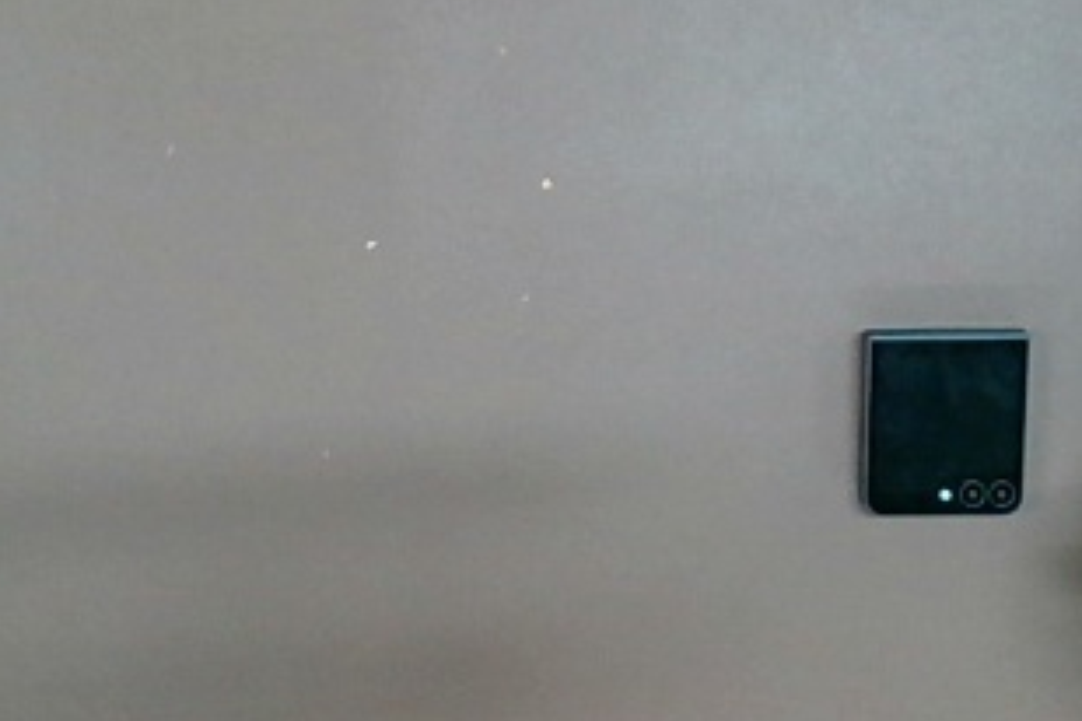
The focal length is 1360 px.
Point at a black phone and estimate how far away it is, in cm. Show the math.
Location: (943, 390)
Opposite edges: (945, 330), (945, 512)
Size in the image = 512 - 330 = 182 px
Real size ~ 8.3 cm
Distance = focal length * real size / size in the image = 1360 * 8.3 / 182 = 62.0 cm
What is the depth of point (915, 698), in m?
0.640
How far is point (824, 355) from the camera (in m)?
0.614
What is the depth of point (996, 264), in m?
0.605
